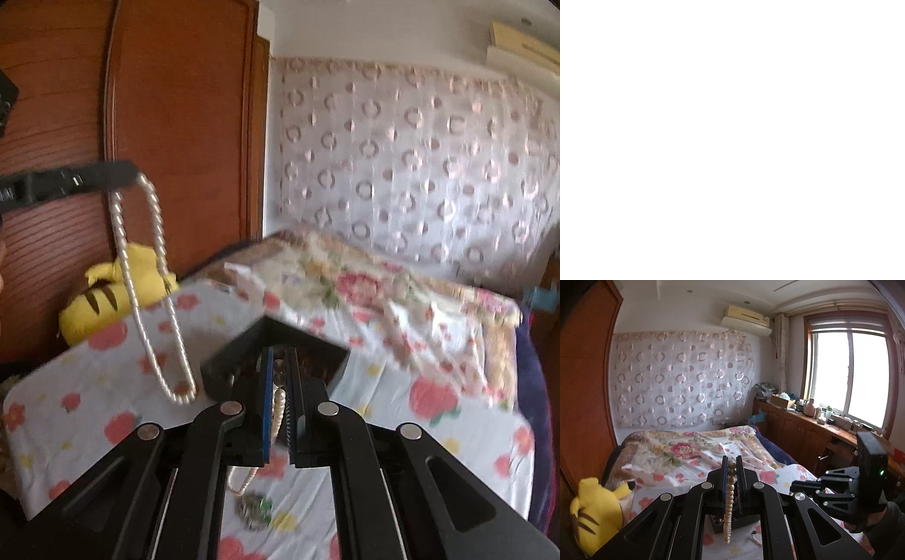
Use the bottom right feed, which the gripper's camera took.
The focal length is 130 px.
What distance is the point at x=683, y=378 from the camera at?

1.76 metres

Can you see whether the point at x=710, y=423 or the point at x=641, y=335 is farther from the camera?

the point at x=710, y=423

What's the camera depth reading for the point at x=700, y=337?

1.62 metres

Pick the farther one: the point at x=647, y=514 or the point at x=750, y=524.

the point at x=750, y=524

